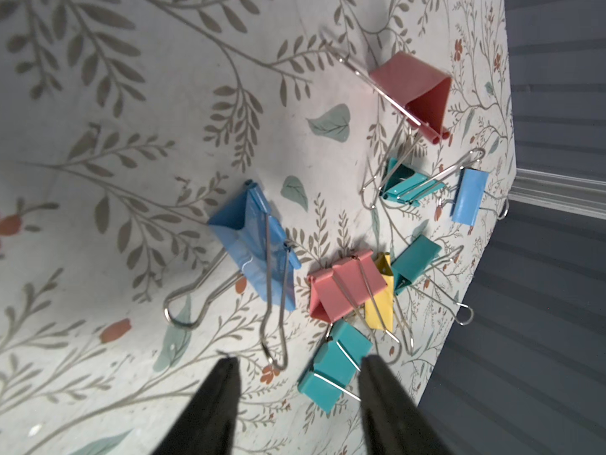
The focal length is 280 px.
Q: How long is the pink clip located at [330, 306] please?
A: About 4.8 centimetres.
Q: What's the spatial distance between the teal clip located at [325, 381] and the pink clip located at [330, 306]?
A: About 5.8 centimetres.
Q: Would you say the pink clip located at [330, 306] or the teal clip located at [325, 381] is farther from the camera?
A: The teal clip.
